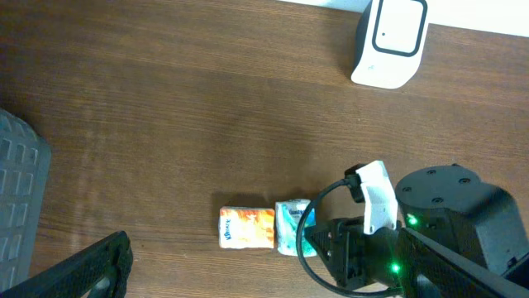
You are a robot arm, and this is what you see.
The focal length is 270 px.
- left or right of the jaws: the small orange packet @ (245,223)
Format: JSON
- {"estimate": "left"}
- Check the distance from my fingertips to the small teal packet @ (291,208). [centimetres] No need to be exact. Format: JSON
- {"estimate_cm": 28}
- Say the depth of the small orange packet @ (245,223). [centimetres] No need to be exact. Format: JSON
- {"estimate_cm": 36}
